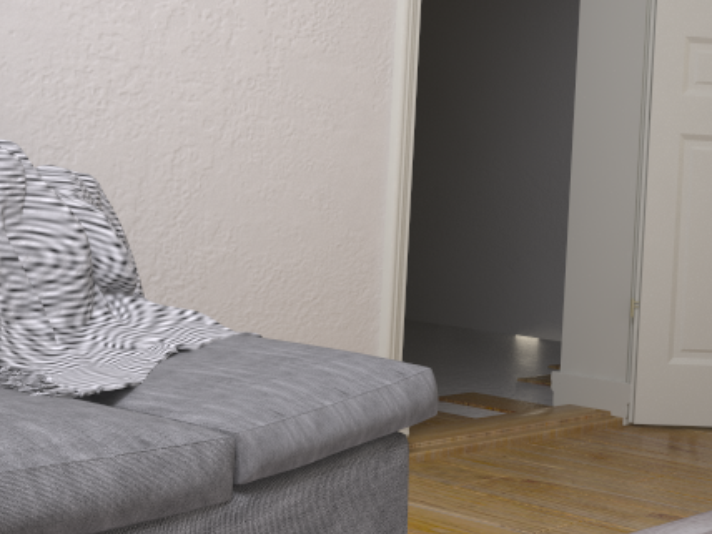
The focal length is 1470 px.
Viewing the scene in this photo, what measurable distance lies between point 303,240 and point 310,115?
314mm

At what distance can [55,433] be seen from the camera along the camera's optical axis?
197cm

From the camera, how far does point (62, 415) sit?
2043mm

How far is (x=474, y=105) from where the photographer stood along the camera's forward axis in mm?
7624

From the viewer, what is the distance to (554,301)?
7286 millimetres

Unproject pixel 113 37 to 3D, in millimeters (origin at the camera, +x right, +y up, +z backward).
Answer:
(-530, 506, -3271)

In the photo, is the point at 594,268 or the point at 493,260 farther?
the point at 493,260

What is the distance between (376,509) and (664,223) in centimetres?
267

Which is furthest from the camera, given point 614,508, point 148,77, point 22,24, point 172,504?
point 614,508

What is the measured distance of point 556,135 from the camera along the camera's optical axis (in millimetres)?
7258

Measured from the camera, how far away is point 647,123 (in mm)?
4735

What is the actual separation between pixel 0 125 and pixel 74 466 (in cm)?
137

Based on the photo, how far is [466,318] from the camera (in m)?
7.69

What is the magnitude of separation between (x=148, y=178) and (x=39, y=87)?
1.15 ft

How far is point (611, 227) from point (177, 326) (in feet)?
8.26

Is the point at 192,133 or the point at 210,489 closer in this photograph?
the point at 210,489

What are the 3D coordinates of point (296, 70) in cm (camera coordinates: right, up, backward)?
(-15, 49, -367)

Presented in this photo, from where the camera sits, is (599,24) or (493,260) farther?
(493,260)

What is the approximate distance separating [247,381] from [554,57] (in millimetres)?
5239

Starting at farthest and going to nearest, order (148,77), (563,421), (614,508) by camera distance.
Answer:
(563,421), (614,508), (148,77)

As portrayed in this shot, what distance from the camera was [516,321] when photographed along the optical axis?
7458mm

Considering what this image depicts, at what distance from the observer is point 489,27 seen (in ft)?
24.8

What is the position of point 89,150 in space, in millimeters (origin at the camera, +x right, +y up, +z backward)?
(-577, 255, -3251)
